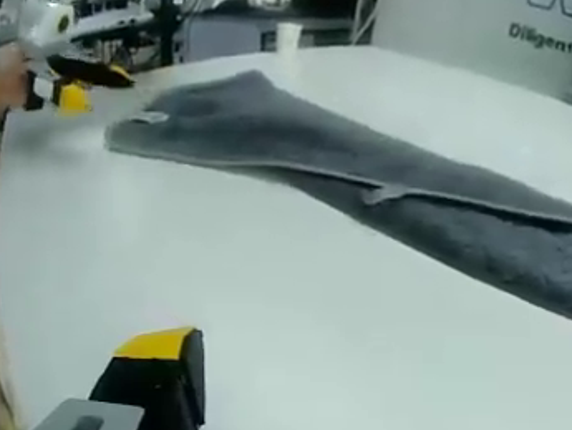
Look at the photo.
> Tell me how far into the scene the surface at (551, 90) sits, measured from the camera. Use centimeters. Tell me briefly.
The depth is 190 cm.
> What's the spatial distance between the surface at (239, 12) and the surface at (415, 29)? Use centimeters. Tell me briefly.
The distance is about 144 cm.
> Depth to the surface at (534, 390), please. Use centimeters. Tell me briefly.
The depth is 14 cm.
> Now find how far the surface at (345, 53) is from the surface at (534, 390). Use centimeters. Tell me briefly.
The distance is about 103 cm.
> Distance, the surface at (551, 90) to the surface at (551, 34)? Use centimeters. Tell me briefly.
~44 cm
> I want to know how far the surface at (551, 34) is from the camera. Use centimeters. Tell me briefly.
172 cm or so.
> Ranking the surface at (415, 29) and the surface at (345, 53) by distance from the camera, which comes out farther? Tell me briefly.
I think the surface at (415, 29).
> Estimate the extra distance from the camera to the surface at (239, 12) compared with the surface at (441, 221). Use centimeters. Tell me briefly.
219 cm farther.
